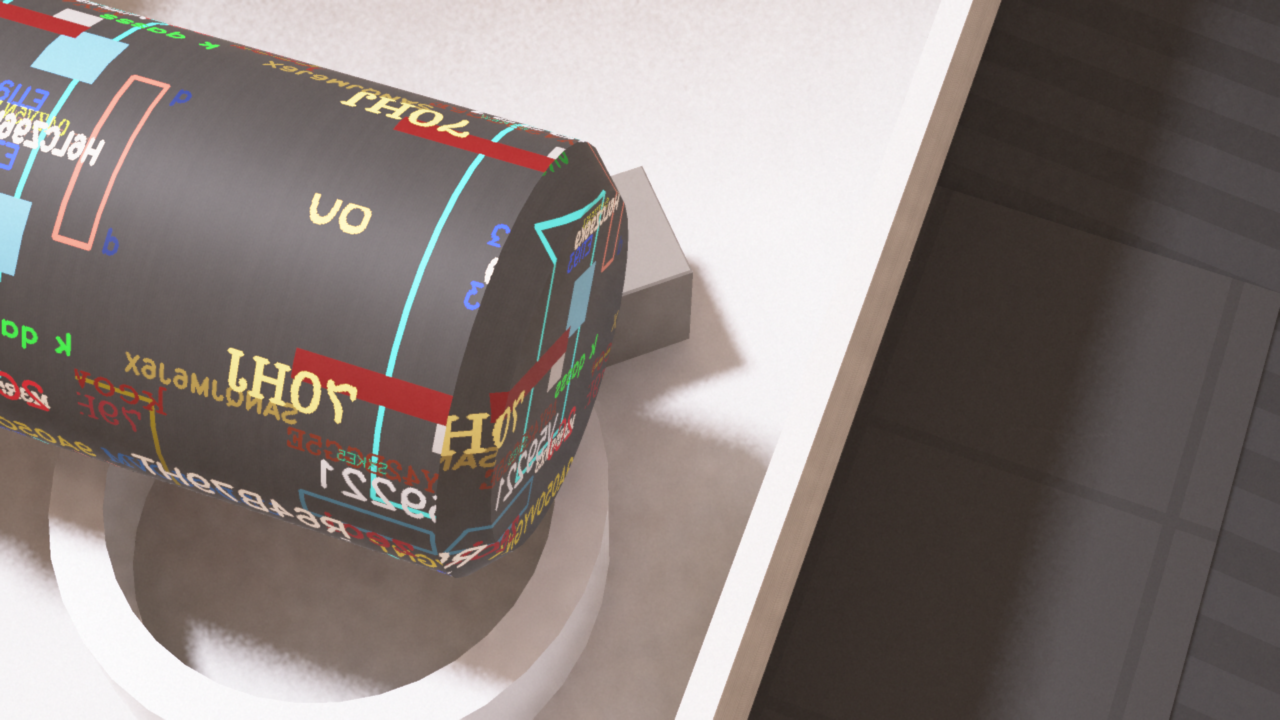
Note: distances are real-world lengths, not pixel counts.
### How far is pixel column 776, row 434 located from pixel column 369, row 155?
11.4cm.

### Which has the larger depth value, pixel column 290, row 133 or pixel column 776, row 434?
Pixel column 776, row 434.

### Relative to the camera, is pixel column 357, row 66 farther off than pixel column 369, row 155?
Yes.

### Which one is farther, camera-wise: pixel column 284, row 23 or pixel column 86, row 510?
Pixel column 284, row 23.

### So how far is pixel column 357, row 66 from pixel column 1142, row 424?
17.1cm.

### What's the distance from my viewpoint to pixel column 1142, row 424?
38.5cm.

### Can you estimate how far pixel column 284, row 23 is from pixel column 290, row 133?
13.4cm.

